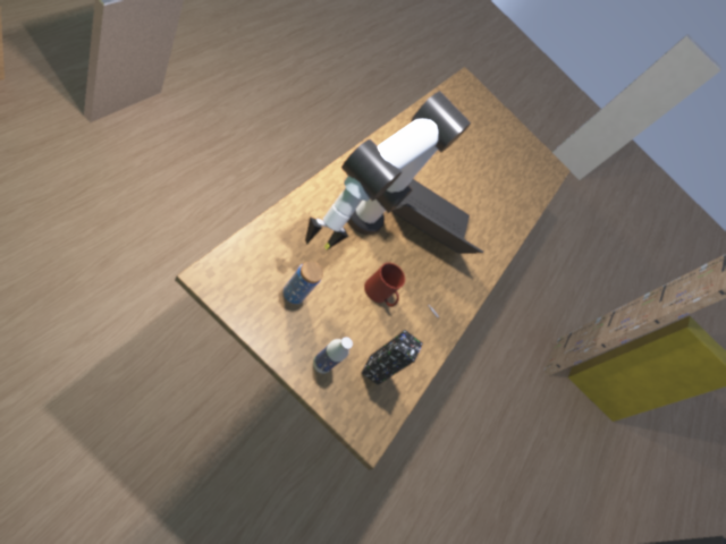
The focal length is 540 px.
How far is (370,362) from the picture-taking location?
154.9 cm

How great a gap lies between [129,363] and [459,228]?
139.5 centimetres

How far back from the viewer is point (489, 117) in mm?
2560

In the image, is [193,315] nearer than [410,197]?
No

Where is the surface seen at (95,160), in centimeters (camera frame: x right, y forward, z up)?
(-122.7, 247.8, 51.3)

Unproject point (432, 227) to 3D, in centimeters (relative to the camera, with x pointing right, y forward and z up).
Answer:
(23.8, 184.0, 15.3)

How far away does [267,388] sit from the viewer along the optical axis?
234.6 centimetres

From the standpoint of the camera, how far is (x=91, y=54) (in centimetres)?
226.5

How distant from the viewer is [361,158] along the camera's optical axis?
1361 millimetres

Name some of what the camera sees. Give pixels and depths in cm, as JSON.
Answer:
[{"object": "box", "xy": [391, 357], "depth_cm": 144.8}, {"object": "laptop", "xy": [439, 213], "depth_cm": 204.2}, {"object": "mug", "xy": [380, 289], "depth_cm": 165.8}, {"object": "jar", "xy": [303, 282], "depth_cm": 147.0}]

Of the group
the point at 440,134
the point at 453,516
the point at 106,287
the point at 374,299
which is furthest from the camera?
the point at 453,516

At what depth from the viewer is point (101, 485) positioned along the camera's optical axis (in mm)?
1894

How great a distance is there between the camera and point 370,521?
2.280 m

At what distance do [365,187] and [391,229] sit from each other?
0.531 m

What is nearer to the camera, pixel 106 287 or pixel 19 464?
pixel 19 464

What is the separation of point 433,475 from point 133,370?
4.650 ft

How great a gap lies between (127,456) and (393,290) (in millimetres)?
1180

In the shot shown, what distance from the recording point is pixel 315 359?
149.4cm
